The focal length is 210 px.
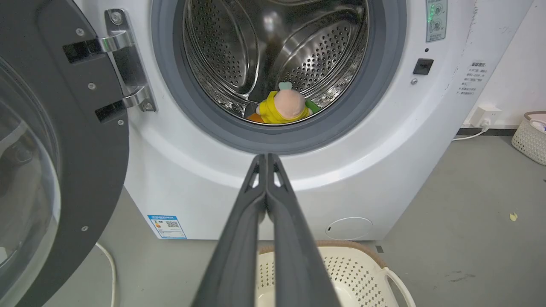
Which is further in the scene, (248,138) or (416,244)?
(416,244)

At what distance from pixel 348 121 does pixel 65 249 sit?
44.6 cm

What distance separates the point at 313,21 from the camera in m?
0.596

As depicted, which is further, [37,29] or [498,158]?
[498,158]

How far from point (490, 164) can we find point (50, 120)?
1.310 meters

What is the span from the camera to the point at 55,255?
0.254 meters

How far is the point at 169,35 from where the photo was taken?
0.884 feet

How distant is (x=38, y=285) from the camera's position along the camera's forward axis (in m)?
0.245

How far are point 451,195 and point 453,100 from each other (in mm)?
600

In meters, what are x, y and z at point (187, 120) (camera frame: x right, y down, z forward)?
(-0.137, -0.047, 0.350)

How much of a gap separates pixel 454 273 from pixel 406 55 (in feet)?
1.930

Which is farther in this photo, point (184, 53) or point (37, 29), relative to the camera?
point (184, 53)

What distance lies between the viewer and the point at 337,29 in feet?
1.979

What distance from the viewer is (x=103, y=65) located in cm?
24.2

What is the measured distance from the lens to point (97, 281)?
500mm

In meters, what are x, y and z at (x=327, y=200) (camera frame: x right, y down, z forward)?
(0.126, 0.112, 0.442)

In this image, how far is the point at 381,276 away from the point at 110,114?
20.85 inches

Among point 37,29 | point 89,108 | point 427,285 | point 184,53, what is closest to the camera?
point 37,29

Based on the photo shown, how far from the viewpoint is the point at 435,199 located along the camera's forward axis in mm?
691

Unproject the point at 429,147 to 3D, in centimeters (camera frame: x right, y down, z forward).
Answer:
(27.9, -0.1, 35.1)

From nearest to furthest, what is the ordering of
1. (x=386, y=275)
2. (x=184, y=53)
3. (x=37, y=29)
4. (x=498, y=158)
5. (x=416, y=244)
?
(x=37, y=29) → (x=184, y=53) → (x=386, y=275) → (x=416, y=244) → (x=498, y=158)

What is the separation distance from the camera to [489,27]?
0.237 meters

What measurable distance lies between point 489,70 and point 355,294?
1.623 ft
